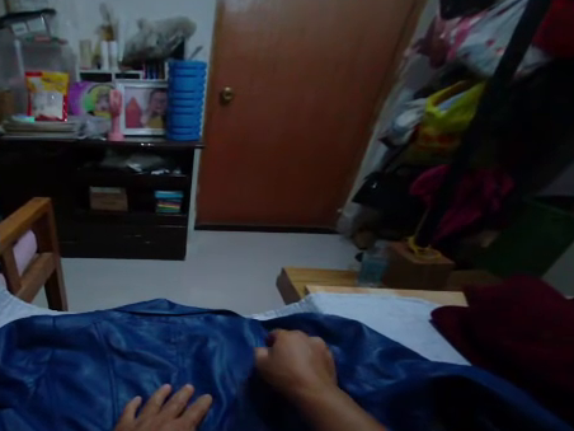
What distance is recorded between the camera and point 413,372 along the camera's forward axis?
472 mm

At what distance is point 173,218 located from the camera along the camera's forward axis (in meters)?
1.77

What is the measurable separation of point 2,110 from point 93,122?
0.41 meters

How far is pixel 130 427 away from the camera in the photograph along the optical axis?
321mm

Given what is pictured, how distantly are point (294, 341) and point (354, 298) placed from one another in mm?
275

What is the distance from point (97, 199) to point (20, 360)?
1393 mm

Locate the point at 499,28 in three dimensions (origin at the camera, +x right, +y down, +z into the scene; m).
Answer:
(0.568, -0.689, 1.620)

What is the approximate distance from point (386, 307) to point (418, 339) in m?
0.10

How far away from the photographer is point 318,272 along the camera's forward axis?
4.074 ft

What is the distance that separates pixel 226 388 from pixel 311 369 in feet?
0.43

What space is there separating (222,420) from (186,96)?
1.53 m

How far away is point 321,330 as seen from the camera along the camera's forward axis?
1.767ft

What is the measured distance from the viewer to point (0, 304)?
1.639ft

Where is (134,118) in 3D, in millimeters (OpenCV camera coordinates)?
(-642, -553, 1744)

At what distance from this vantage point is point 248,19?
210.6 centimetres

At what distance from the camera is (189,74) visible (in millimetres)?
1590

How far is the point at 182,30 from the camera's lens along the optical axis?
1768 mm

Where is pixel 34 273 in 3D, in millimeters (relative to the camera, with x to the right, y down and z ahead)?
(-562, 156, 779)
